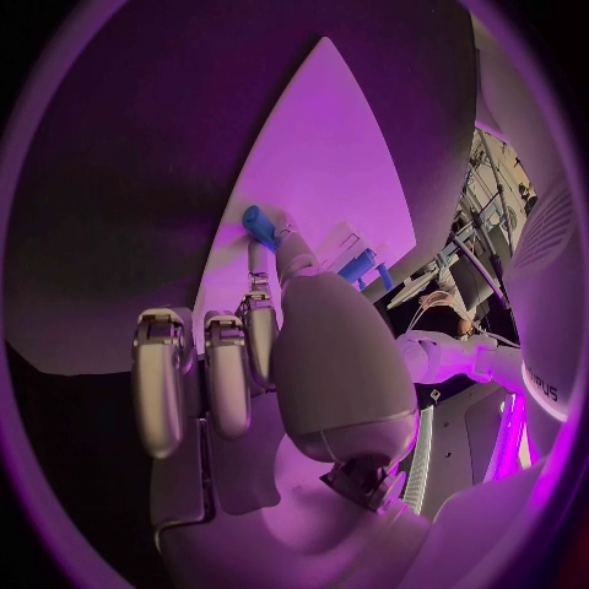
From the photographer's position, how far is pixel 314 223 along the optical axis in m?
0.14

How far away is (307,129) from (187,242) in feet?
0.33

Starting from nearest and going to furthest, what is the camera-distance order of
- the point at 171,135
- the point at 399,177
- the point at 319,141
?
the point at 171,135 < the point at 319,141 < the point at 399,177

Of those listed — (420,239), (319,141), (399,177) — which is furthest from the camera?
(420,239)

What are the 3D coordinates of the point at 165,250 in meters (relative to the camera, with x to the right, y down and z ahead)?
(-0.092, -0.025, 0.100)

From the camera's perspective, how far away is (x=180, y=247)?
105 millimetres

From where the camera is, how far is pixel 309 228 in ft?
0.48

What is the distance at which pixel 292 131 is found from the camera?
0.245 ft

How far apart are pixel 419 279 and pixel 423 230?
142.0 centimetres

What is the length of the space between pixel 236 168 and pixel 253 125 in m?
0.02

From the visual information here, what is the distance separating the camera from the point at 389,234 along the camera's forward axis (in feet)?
0.72

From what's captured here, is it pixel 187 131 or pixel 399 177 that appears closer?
pixel 187 131

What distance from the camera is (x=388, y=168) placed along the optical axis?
0.386 ft

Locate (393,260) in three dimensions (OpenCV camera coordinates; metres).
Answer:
(0.226, -0.058, 0.318)

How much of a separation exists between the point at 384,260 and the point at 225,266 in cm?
27.9

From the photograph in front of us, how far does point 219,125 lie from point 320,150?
0.06 metres

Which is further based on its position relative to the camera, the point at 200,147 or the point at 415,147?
the point at 415,147

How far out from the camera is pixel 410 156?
0.371 ft

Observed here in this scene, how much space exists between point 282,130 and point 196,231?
0.08 m

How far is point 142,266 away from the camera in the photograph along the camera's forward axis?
98 mm

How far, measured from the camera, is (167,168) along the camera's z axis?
2.50 inches

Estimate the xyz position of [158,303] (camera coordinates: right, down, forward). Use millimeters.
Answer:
(-131, 8, 135)

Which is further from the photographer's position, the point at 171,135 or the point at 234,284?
the point at 234,284
